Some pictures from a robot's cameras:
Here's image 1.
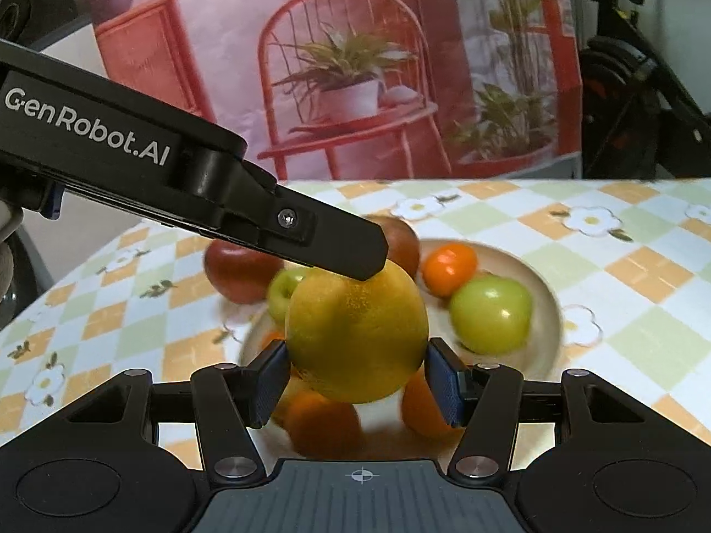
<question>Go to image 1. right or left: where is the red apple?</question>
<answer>left</answer>
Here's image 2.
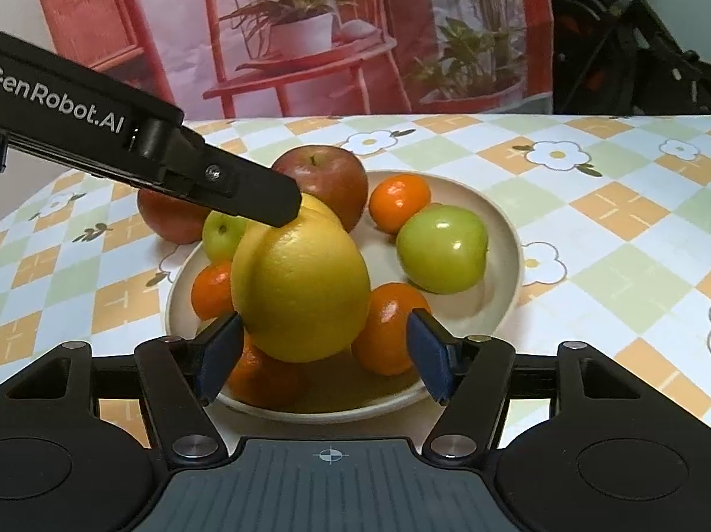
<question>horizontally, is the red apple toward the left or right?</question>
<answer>left</answer>
